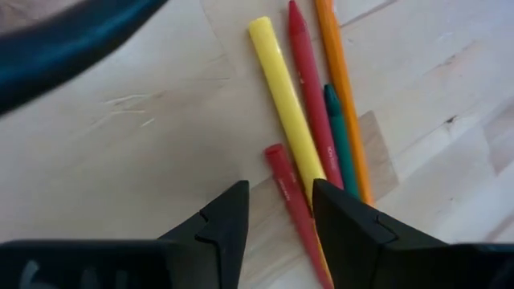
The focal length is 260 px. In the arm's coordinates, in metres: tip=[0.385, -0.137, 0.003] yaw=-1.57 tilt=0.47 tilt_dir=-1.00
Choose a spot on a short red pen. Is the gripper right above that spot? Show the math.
Short red pen: pixel (281, 188)
Going straight down, the gripper lands at: (273, 187)
Error right in the picture: about 0.003 m
Error up in the picture: about 0.000 m
Picture right, in the arm's axes = (cos(yaw), sin(yaw)) = (cos(-1.57), sin(-1.57)) = (0.001, -1.000)
Picture up, in the arm's axes = (-sin(yaw), cos(yaw)) = (1.000, 0.001)
Move = error right * picture right + error up * picture up = 0.003 * (0.001, -1.000) + 0.000 * (1.000, 0.001) = (0.000, -0.003) m
Target = tip + move = (0.385, -0.137) + (0.000, -0.003) = (0.385, -0.140) m
Distance to move = sqrt(0.000^2 + (-0.003)^2) = 0.003 m
Lined up (within 0.02 m)? 0.003 < 0.02, so yes
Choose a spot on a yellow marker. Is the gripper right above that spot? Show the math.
Yellow marker: pixel (281, 104)
Going straight down, the gripper lands at: (273, 187)
Error right in the picture: about 0.001 m
Error up in the picture: about 0.037 m
Picture right, in the arm's axes = (cos(yaw), sin(yaw)) = (cos(-1.57), sin(-1.57)) = (0.001, -1.000)
Picture up, in the arm's axes = (-sin(yaw), cos(yaw)) = (1.000, 0.001)
Move = error right * picture right + error up * picture up = 0.001 * (0.001, -1.000) + 0.037 * (1.000, 0.001) = (0.037, -0.001) m
Target = tip + move = (0.385, -0.137) + (0.037, -0.001) = (0.422, -0.138) m
Distance to move = sqrt(0.037^2 + (-0.001)^2) = 0.037 m
Lined up (within 0.02 m)? 0.037 >= 0.02, so no
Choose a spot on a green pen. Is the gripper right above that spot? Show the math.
Green pen: pixel (341, 136)
Going straight down, the gripper lands at: (273, 187)
Error right in the picture: about 0.033 m
Error up in the picture: about 0.022 m
Picture right, in the arm's axes = (cos(yaw), sin(yaw)) = (cos(-1.57), sin(-1.57)) = (0.001, -1.000)
Picture up, in the arm's axes = (-sin(yaw), cos(yaw)) = (1.000, 0.001)
Move = error right * picture right + error up * picture up = 0.033 * (0.001, -1.000) + 0.022 * (1.000, 0.001) = (0.022, -0.033) m
Target = tip + move = (0.385, -0.137) + (0.022, -0.033) = (0.407, -0.170) m
Distance to move = sqrt(0.022^2 + (-0.033)^2) = 0.040 m
Lined up (within 0.02 m)? 0.040 >= 0.02, so no
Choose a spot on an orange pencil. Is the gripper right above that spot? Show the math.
Orange pencil: pixel (341, 81)
Going straight down, the gripper lands at: (273, 187)
Error right in the picture: about 0.031 m
Error up in the picture: about 0.048 m
Picture right, in the arm's axes = (cos(yaw), sin(yaw)) = (cos(-1.57), sin(-1.57)) = (0.001, -1.000)
Picture up, in the arm's axes = (-sin(yaw), cos(yaw)) = (1.000, 0.001)
Move = error right * picture right + error up * picture up = 0.031 * (0.001, -1.000) + 0.048 * (1.000, 0.001) = (0.048, -0.031) m
Target = tip + move = (0.385, -0.137) + (0.048, -0.031) = (0.433, -0.168) m
Distance to move = sqrt(0.048^2 + (-0.031)^2) = 0.057 m
Lined up (within 0.02 m)? 0.057 >= 0.02, so no
